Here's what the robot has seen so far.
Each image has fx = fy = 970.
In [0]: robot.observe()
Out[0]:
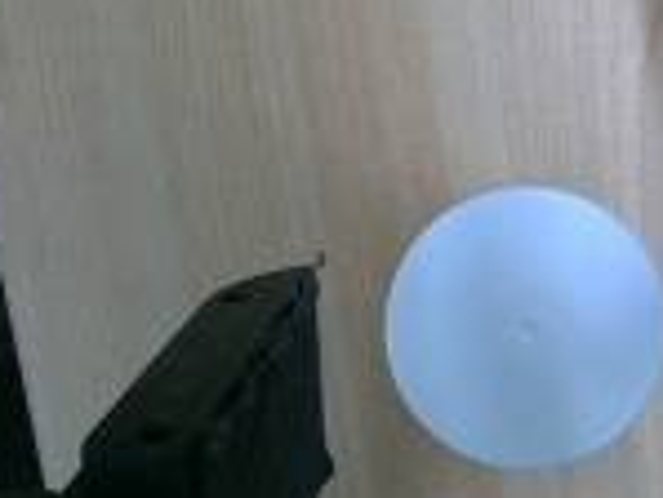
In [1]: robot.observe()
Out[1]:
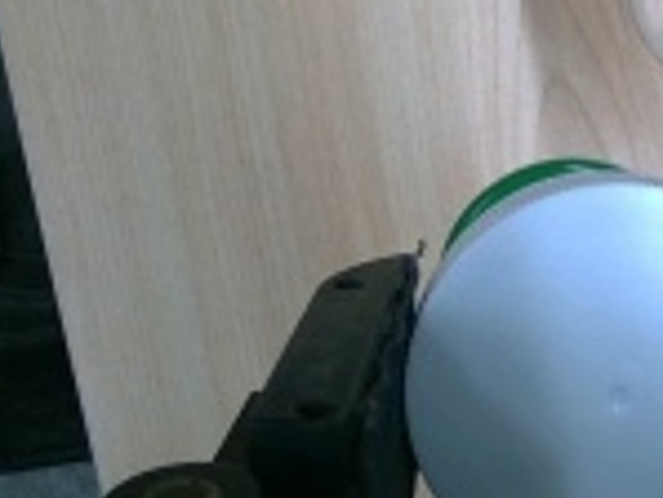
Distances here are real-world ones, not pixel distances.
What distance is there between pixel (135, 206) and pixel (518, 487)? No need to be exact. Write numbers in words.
nineteen centimetres
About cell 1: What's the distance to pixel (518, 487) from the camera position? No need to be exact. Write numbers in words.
nine centimetres
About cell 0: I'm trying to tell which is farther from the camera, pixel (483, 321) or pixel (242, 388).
pixel (483, 321)
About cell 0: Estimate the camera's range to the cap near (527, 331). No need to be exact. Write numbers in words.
fourteen centimetres
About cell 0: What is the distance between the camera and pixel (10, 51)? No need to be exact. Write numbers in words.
twenty centimetres
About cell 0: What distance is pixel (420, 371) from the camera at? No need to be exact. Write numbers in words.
fourteen centimetres
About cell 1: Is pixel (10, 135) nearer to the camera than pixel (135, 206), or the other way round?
pixel (135, 206)
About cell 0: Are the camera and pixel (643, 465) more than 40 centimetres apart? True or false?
false
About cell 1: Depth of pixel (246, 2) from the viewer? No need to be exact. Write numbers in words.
twenty-five centimetres
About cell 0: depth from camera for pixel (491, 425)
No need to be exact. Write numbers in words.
fourteen centimetres
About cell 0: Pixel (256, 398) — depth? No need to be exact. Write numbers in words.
nine centimetres
